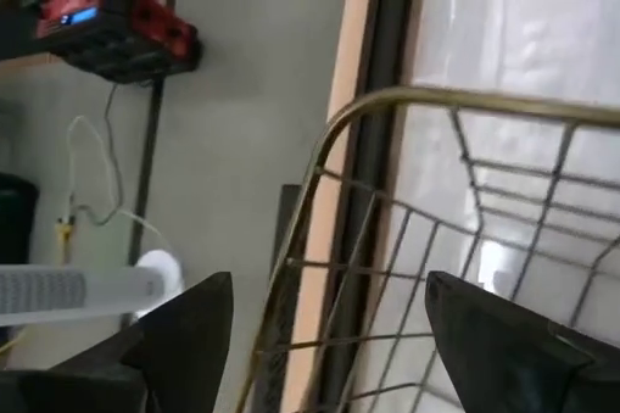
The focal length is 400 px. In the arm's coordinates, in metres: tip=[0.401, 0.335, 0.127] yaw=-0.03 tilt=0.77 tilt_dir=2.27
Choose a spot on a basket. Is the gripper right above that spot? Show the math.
Basket: pixel (607, 261)
Going straight down, the gripper lands at: (436, 296)
Error right in the image ≈ 0.076 m
Error up in the image ≈ 0.014 m
Image right, in the arm's axes = (cos(yaw), sin(yaw)) = (cos(-0.03), sin(-0.03)) = (1.000, -0.030)
Image up, in the arm's axes = (-sin(yaw), cos(yaw)) = (0.030, 1.000)
Move = error right × image right + error up × image up = 0.076 × (1.000, -0.030) + 0.014 × (0.030, 1.000) = (0.076, 0.012) m
New position = tip + move = (0.401, 0.335) + (0.076, 0.012) = (0.477, 0.347) m
Length of the move = √(0.076² + 0.012²) = 0.077 m
Lined up (within 0.02 m)? 0.077 ≥ 0.02, so no
